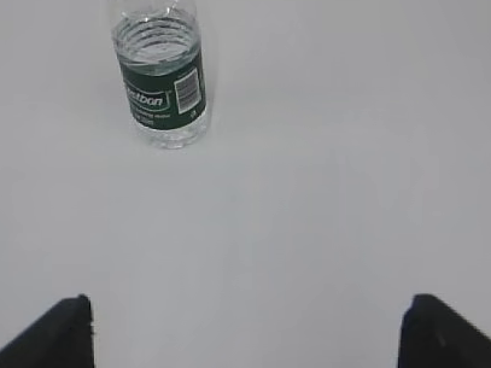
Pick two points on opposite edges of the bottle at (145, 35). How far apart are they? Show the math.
Physical size: about 5.7 cm
Edges: (113, 39), (199, 29)
Apparent size = sqrt((199 - 113)^2 + (39 - 29)^2) = 87 px
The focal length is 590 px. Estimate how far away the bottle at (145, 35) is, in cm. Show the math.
Distance = focal length * physical size / apparent size = 590 * 5.7 / 87 = 38.7 cm
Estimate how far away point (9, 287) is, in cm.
38.0
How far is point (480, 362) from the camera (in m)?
0.087
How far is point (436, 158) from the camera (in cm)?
43.7
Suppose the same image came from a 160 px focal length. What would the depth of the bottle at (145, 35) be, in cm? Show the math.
Distance = focal length * physical size / apparent size = 160 * 5.7 / 87 = 10.5 cm
